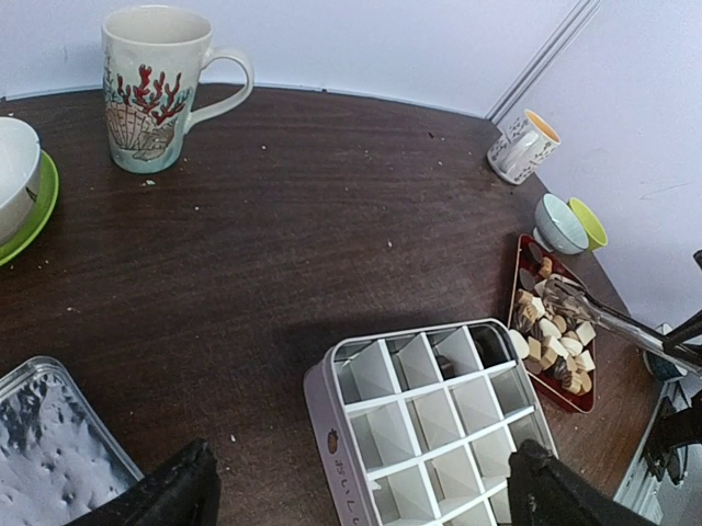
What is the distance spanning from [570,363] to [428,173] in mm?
325

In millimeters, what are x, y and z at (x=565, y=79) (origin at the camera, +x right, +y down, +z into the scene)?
(467, -444, 674)

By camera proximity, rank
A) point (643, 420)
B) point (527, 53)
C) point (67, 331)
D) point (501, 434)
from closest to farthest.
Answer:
1. point (67, 331)
2. point (501, 434)
3. point (643, 420)
4. point (527, 53)

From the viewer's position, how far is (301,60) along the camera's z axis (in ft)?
1.60

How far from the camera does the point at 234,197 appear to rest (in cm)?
33.6

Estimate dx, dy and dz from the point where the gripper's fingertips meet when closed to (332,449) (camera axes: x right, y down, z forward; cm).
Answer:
(-1.9, 6.3, 13.2)

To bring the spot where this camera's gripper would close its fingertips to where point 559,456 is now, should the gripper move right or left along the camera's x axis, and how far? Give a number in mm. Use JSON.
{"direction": "right", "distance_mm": 221}

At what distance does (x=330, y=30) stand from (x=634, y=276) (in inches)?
29.48

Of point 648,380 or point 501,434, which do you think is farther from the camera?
point 648,380

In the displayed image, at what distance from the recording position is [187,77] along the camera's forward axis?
0.787 ft

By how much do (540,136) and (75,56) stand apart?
0.68 m

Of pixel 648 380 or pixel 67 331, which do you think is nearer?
pixel 67 331

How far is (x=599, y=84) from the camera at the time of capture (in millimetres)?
614

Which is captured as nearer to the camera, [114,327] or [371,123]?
[114,327]

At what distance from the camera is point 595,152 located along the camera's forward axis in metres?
0.67

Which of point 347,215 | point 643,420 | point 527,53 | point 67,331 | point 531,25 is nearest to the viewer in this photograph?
point 67,331

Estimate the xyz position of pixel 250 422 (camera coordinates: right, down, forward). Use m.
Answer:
(-0.076, 0.103, 0.236)

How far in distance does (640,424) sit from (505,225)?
398 millimetres

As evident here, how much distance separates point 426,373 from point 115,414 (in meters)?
0.23

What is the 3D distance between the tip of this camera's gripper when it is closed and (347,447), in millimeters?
128

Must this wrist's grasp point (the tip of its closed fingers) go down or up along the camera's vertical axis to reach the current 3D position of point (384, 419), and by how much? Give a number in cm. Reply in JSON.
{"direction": "down", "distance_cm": 5.0}

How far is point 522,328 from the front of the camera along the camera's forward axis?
384 millimetres

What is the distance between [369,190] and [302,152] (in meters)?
0.09

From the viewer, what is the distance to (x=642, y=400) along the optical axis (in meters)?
0.48

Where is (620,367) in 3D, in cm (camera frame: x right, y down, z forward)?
(42.4, 15.3, 48.8)

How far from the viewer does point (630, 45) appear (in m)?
0.53

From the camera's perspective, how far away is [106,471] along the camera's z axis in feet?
0.55
